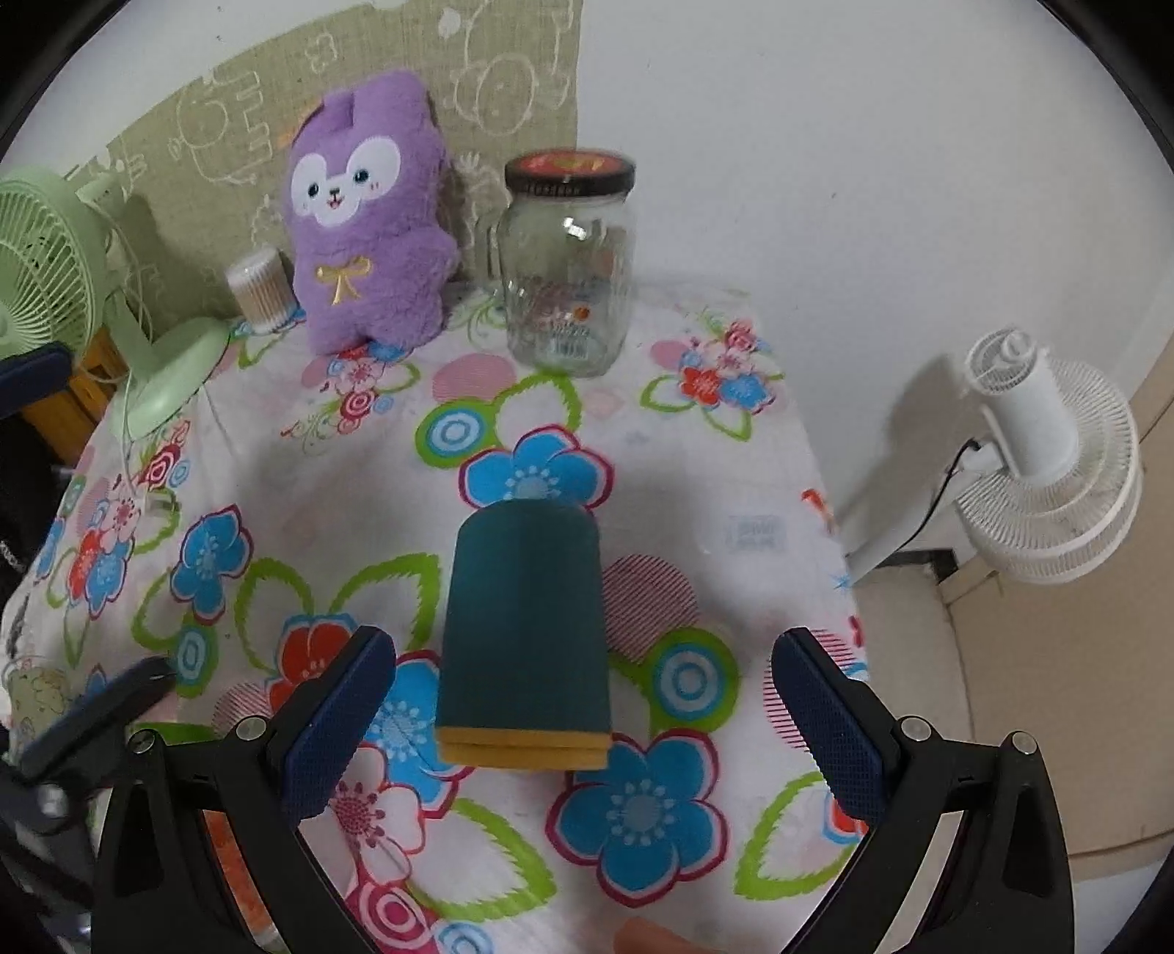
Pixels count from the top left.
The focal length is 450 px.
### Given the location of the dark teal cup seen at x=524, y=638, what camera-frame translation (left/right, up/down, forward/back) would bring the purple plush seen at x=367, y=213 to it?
Right: 12.3 centimetres; down: 23.9 centimetres; back: 8.0 centimetres

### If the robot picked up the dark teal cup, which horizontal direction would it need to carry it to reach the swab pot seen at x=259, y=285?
Left

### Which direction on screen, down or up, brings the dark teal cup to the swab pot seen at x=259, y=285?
Up

